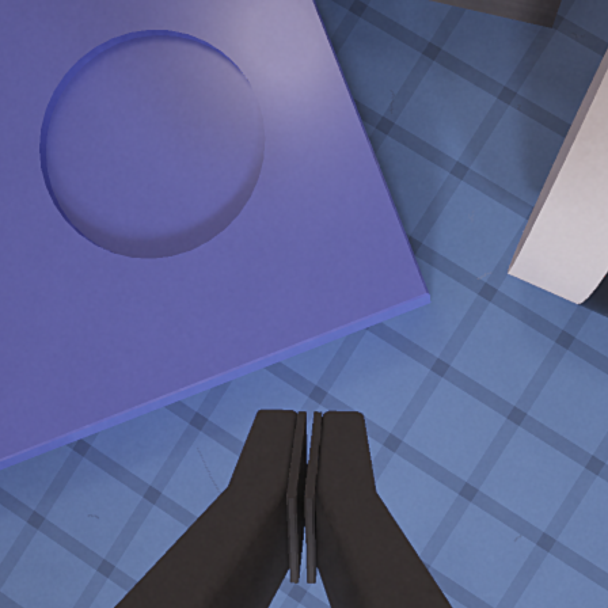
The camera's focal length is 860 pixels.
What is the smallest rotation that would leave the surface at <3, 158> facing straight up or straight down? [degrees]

approx. 0 deg

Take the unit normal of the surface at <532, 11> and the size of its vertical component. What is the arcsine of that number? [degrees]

approx. 0 deg

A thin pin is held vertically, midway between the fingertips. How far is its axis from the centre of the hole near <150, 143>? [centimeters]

approx. 7 centimetres

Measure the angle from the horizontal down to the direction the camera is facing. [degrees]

approx. 80 deg

